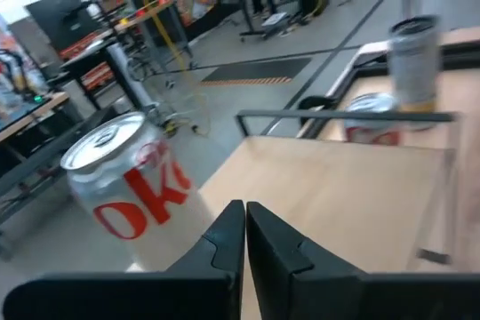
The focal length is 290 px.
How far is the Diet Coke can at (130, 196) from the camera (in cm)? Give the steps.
True size ≈ 5.8 cm
Endpoints: (98, 221), (179, 161)
Size in pixels = √((179 - 98)² + (221 - 161)²) = 101 px
Depth = focal length · true size / size in pixels = 290 · 5.8 / 101 = 16.7 cm
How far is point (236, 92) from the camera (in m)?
3.021
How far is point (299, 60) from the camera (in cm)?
298.4
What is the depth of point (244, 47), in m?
4.079
